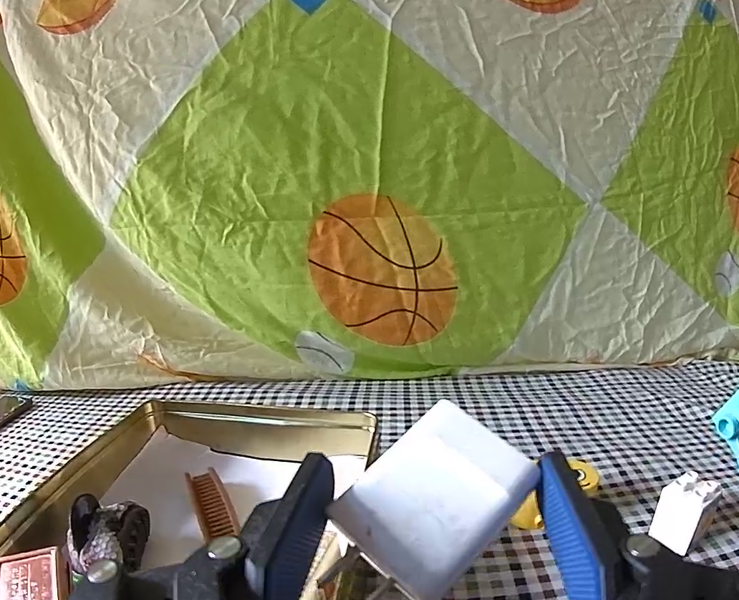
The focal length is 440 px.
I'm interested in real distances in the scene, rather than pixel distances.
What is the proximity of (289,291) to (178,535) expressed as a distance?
0.888 ft

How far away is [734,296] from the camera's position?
0.471 meters

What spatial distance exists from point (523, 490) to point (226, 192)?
0.410 m

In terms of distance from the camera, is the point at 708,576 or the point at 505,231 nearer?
the point at 708,576

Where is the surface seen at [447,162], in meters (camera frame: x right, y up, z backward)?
(0.077, 0.143, -0.433)

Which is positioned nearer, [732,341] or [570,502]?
[570,502]

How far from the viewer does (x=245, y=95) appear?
1.337ft

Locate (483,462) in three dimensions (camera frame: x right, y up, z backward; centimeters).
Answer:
(2.9, -4.2, -10.4)

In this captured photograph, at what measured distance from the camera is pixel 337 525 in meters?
0.098

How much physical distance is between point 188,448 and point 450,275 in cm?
30.5

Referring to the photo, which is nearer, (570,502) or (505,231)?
(570,502)

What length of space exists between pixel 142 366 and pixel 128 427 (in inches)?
7.98

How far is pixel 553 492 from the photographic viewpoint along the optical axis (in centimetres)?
9.3

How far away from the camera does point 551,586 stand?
0.602 feet

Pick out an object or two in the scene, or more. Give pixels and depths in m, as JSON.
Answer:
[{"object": "white plug-in charger", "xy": [432, 509], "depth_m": 0.097}, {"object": "gold tin", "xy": [261, 419], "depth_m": 0.319}, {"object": "patterned sheet", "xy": [375, 147], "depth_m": 0.426}, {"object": "brown comb", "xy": [210, 502], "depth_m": 0.246}, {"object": "white brick", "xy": [683, 509], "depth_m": 0.184}]

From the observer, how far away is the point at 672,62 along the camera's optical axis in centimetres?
41.8

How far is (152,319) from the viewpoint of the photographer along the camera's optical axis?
1.531 feet

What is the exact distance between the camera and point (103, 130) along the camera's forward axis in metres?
0.400
